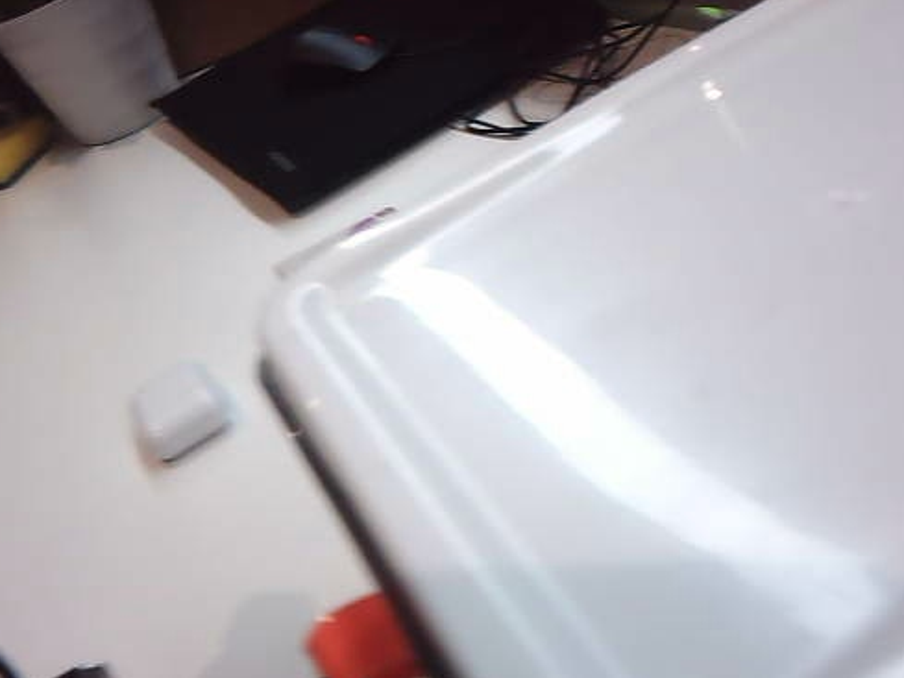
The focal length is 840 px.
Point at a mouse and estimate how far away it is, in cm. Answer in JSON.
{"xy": [322, 47], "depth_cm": 67.4}
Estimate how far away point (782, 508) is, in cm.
9.0
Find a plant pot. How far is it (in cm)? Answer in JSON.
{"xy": [87, 50], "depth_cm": 80.0}
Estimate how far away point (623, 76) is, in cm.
54.9
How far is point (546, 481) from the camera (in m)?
0.104
